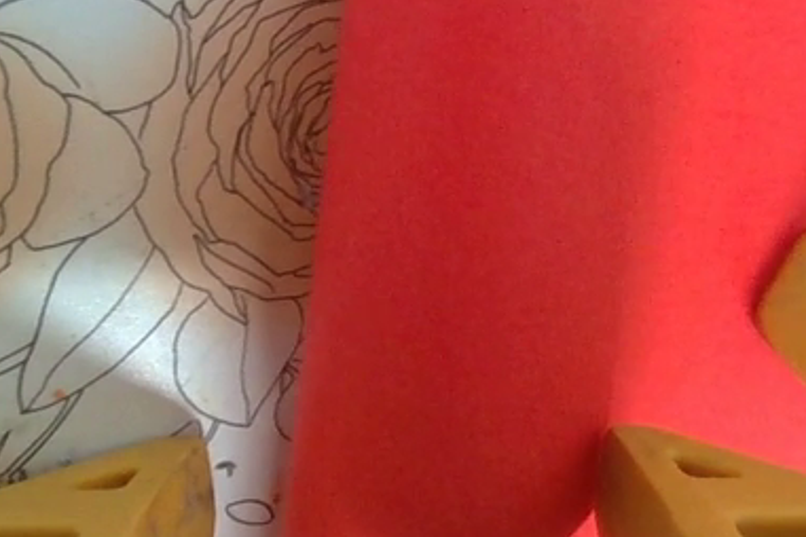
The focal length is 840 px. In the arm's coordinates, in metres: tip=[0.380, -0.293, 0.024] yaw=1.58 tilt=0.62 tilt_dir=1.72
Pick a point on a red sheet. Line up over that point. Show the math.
Red sheet: at (671, 17)
Going straight down, the gripper lands at: (403, 471)
Offset right in the image ≈ 0.026 m
Offset up in the image ≈ 0.049 m
Image right, in the arm's axes = (cos(yaw), sin(yaw)) = (cos(1.58), sin(1.58)) = (-0.009, 1.000)
Image up, in the arm's axes = (-sin(yaw), cos(yaw)) = (-1.000, -0.009)
Move = offset right × image right + offset up × image up = 0.026 × (-0.009, 1.000) + 0.049 × (-1.000, -0.009) = (-0.049, 0.026) m
Target = tip + move = (0.380, -0.293) + (-0.049, 0.026) = (0.331, -0.267) m
Length of the move = √((-0.049)² + 0.026²) = 0.055 m
Lined up before the move (within 0.02 m)? 0.055 ≥ 0.02, so no
